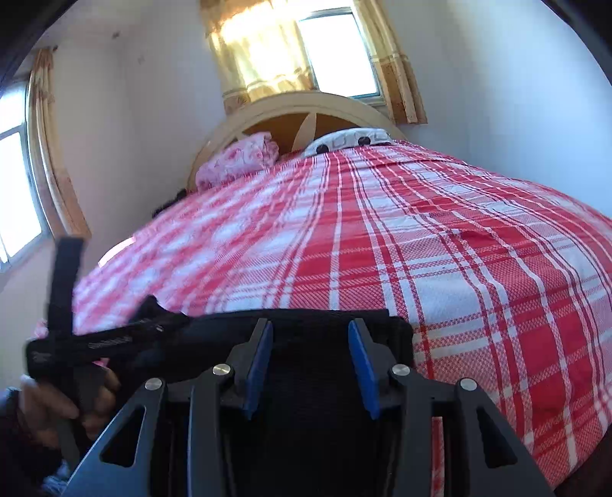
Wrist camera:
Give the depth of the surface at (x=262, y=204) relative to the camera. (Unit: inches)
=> 24.5 inches
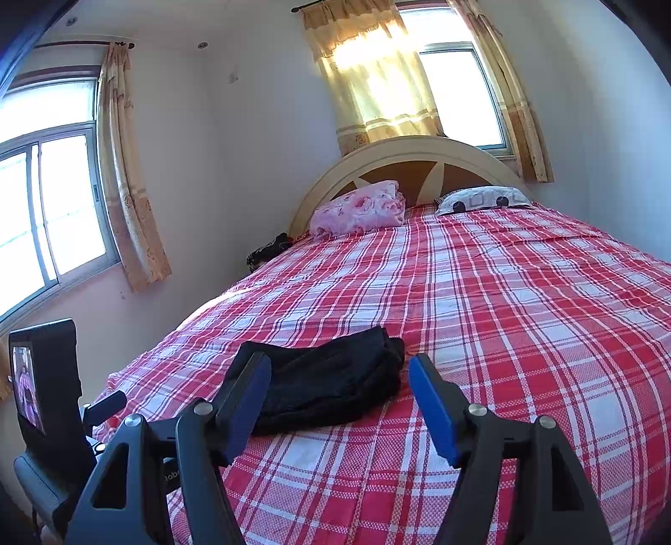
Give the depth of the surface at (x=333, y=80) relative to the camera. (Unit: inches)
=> 60.2 inches
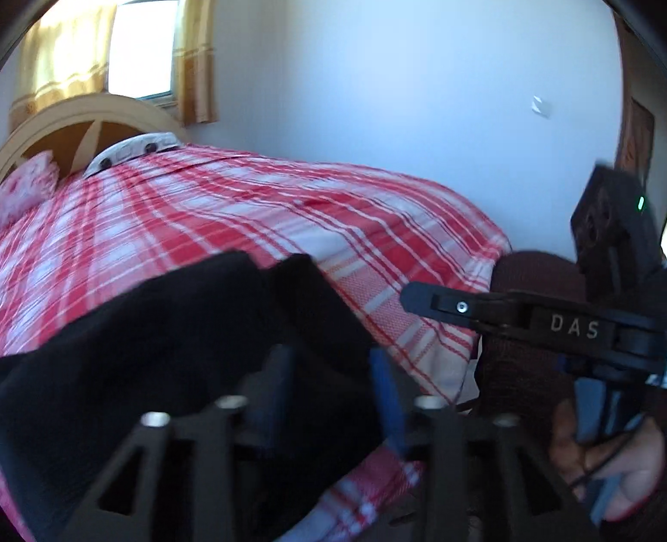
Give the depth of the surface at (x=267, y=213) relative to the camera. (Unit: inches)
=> 12.1 inches
